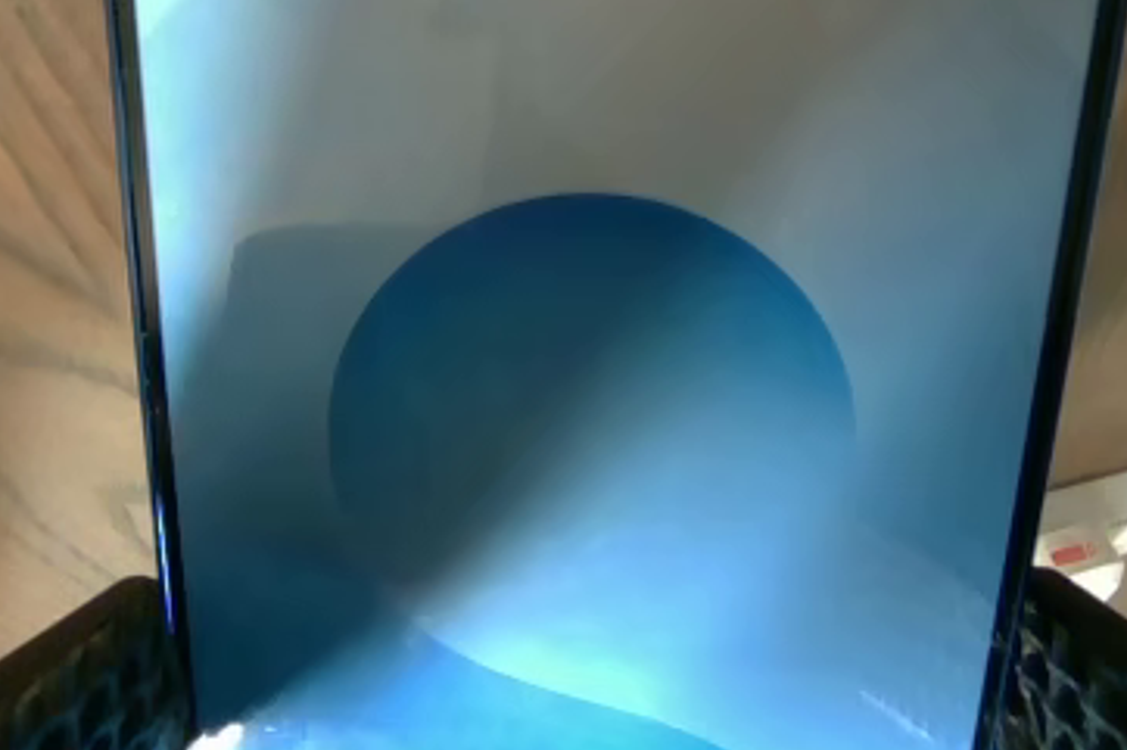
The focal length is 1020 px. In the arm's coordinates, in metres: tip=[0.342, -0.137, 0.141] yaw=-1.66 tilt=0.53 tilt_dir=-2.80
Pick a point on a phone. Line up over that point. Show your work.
Phone: pixel (605, 281)
Spot straight below the gripper: (554, 638)
Gap right in the image ≈ 0.007 m
Gap up in the image ≈ 0.034 m
Image right, in the arm's axes = (cos(yaw), sin(yaw)) = (cos(-1.66), sin(-1.66)) = (-0.089, -0.996)
Image up, in the arm's axes = (-sin(yaw), cos(yaw)) = (0.996, -0.089)
Move = gap right * image right + gap up * image up = 0.007 * (-0.089, -0.996) + 0.034 * (0.996, -0.089) = (0.033, -0.010) m
Goal = tip + move = (0.342, -0.137) + (0.033, -0.010) = (0.375, -0.147) m
Length of the move = sqrt(0.033^2 + (-0.010)^2) = 0.034 m
Already lined up (within 0.02 m)? 0.034 >= 0.02, so no
